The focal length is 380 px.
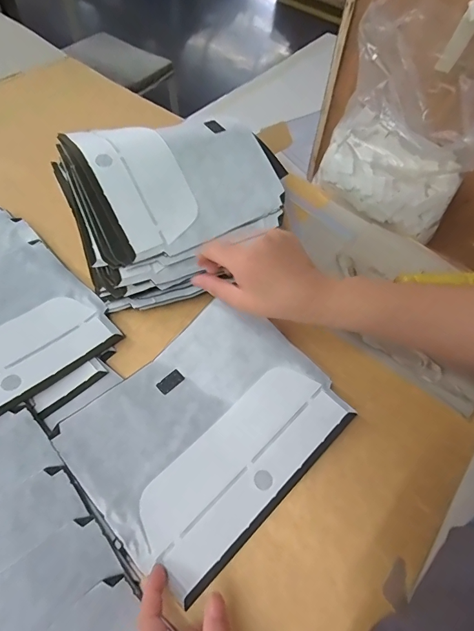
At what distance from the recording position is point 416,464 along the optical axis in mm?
388

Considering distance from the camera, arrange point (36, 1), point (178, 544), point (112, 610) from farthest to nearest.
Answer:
point (36, 1)
point (178, 544)
point (112, 610)

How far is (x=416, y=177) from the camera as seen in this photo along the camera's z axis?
49.2cm

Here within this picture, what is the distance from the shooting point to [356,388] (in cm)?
42.5

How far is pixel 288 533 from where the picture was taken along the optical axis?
1.137 ft

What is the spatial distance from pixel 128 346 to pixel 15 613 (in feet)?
0.820

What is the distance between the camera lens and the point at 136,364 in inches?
17.13

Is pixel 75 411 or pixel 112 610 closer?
pixel 112 610

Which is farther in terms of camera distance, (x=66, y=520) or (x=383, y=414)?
(x=383, y=414)

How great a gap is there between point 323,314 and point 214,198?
194mm

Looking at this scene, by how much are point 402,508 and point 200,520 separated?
0.193 metres

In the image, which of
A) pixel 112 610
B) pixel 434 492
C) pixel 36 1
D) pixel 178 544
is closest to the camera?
pixel 112 610

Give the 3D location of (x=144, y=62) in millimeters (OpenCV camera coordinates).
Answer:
(-263, -724, 1096)

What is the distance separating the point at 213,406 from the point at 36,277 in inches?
10.72

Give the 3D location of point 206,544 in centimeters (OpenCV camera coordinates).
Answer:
(-2.7, 20.2, 33.9)

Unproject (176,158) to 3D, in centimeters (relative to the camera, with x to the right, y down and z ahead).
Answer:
(-7.0, -18.2, 44.3)

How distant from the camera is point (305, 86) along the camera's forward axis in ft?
2.793

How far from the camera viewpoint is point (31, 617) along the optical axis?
0.285m

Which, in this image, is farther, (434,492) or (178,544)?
(434,492)

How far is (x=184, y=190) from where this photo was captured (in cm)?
44.0

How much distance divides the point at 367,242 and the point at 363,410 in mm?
241

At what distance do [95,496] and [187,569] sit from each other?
0.103 m

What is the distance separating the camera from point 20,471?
1.120 feet
